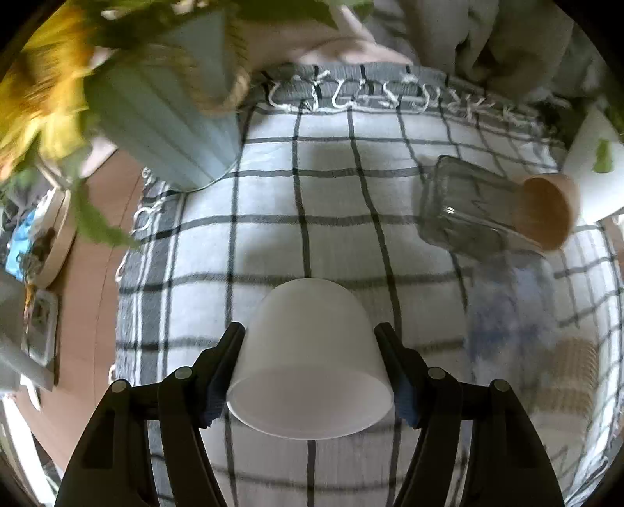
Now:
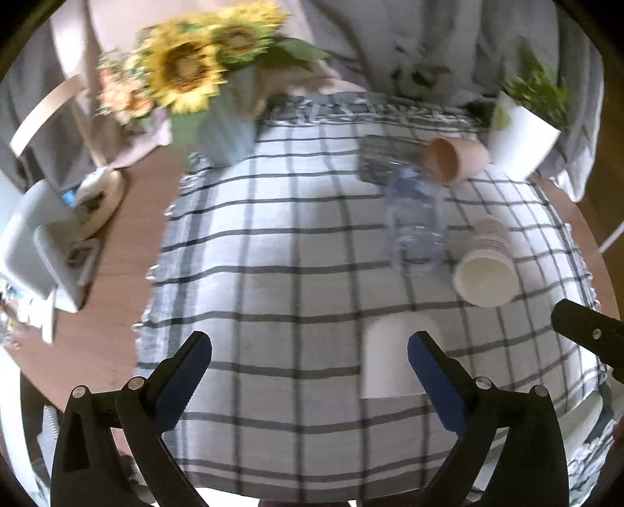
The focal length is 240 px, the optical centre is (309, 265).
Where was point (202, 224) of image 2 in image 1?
[161, 314]
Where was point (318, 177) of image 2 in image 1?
[347, 229]
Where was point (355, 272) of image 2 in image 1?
[397, 429]
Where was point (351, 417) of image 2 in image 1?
out of view
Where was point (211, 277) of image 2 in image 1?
hidden
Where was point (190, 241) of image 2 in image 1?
[149, 342]
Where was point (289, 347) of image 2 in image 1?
out of view
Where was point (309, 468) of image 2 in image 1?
out of view
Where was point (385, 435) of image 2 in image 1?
out of view
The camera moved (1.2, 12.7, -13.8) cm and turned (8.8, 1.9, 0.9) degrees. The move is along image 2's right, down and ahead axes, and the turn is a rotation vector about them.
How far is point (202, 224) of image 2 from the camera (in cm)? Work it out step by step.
Same point in image 1: (161, 314)
Lens distortion: too large to triangulate
Estimated depth ≈ 30.2 cm
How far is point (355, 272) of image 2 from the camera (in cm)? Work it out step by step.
Same point in image 1: (397, 429)
Lens distortion: too large to triangulate
Estimated depth ≈ 25.3 cm
